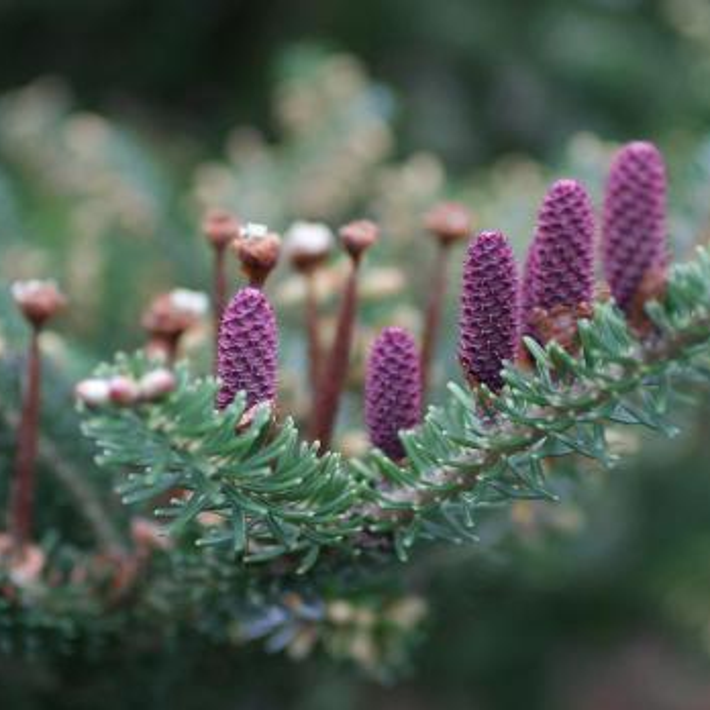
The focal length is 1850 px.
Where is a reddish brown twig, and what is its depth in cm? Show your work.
Location: (29, 421)
Edges: (19, 551), (39, 282)
Span in pixels = sqrt((39 - 19)**2 + (551 - 282)**2) = 270 px
True span ~ 6.1 cm
Distance from the camera = focal length * true span / span in pixels = 1850 * 6.1 / 270 = 41.8 cm
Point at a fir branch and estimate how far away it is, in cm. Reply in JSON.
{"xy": [488, 423], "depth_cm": 37.6}
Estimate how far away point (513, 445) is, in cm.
36.6
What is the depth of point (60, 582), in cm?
42.6
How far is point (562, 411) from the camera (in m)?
0.364
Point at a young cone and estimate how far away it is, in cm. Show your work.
Location: (635, 225)
Edges: (631, 313), (637, 143)
Span in pixels = sqrt((637 - 631)**2 + (313 - 143)**2) = 170 px
True span ~ 3.6 cm
Distance from the camera = focal length * true span / span in pixels = 1850 * 3.6 / 170 = 39.2 cm
